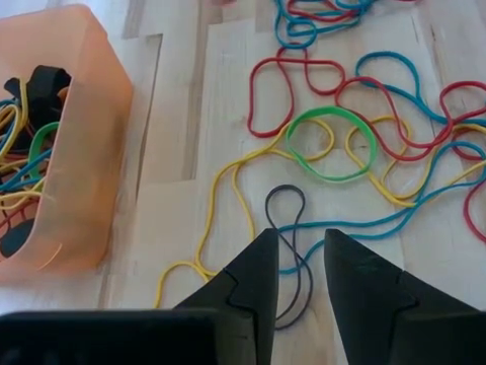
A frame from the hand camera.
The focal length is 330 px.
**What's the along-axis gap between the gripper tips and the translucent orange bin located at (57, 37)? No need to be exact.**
approx. 17 centimetres

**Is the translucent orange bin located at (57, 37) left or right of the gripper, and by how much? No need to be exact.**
left: 17 centimetres

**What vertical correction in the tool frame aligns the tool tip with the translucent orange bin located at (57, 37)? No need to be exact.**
up: 8 centimetres

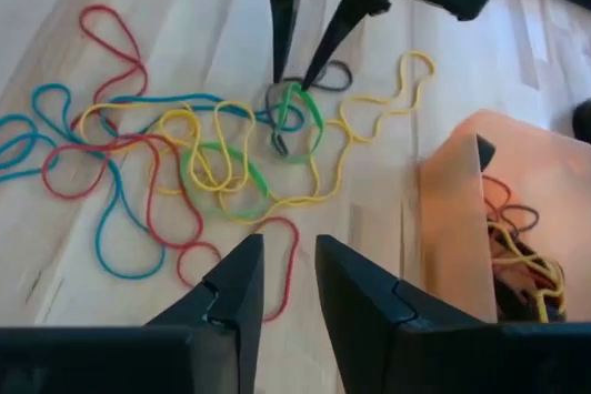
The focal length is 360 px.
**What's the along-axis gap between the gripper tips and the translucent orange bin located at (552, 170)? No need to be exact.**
approx. 19 centimetres

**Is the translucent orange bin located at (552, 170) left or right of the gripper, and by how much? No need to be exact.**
right: 23 centimetres

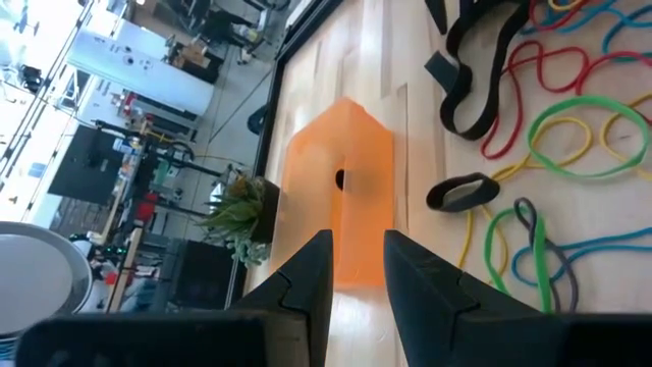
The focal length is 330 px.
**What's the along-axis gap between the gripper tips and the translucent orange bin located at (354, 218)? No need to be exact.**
approx. 16 centimetres

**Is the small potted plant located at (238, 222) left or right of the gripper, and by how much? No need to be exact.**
left: 13 centimetres

